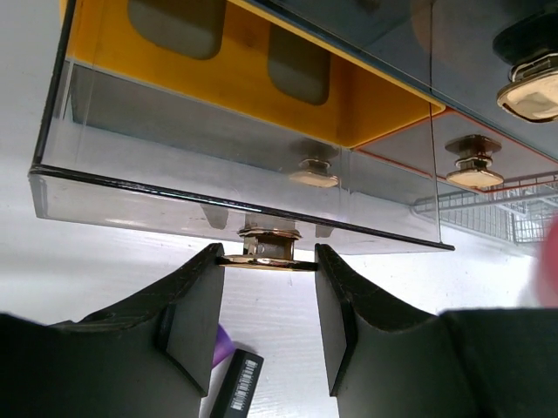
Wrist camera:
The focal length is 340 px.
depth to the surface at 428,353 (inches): 1.7
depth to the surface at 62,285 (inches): 8.0
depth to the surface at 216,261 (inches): 5.1
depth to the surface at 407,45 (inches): 5.2
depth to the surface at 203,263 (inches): 4.6
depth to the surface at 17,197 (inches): 7.7
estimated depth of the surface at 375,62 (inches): 5.6
